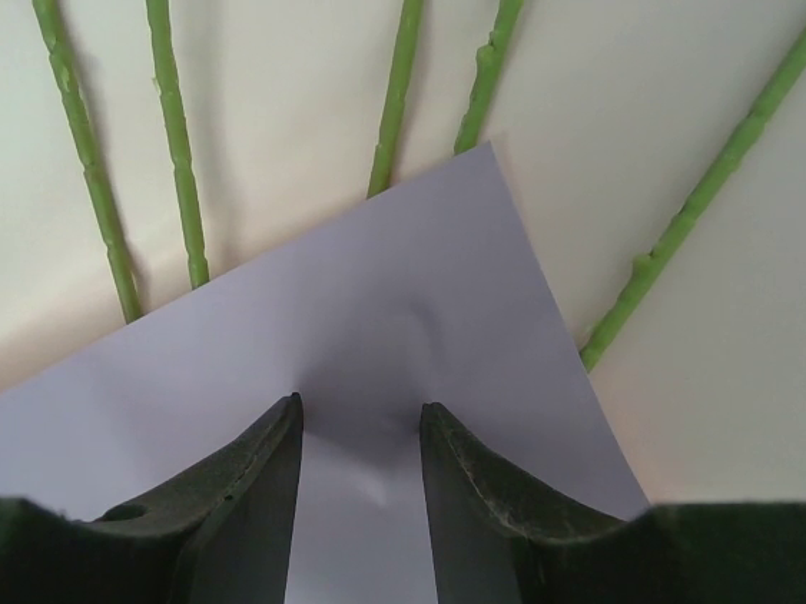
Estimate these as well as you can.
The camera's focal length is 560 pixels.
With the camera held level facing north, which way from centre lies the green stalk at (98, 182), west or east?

west

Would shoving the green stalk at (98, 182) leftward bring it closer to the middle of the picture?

no

